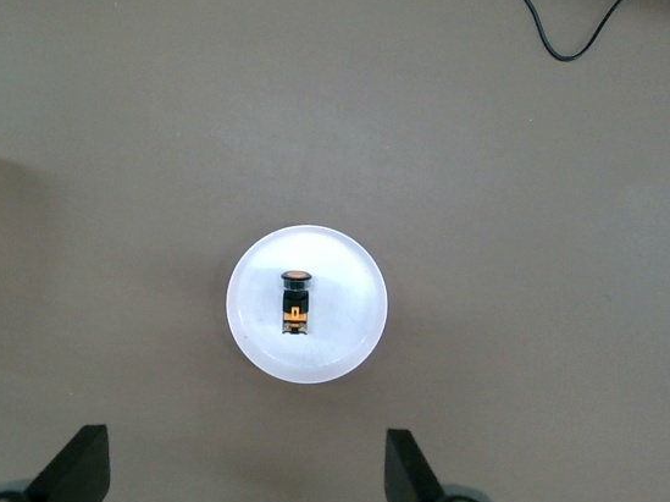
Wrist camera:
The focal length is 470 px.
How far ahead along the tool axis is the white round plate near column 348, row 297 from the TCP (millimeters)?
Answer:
About 389 millimeters.
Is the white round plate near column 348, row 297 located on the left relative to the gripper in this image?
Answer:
no
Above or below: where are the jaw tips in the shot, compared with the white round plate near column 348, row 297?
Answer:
Below.
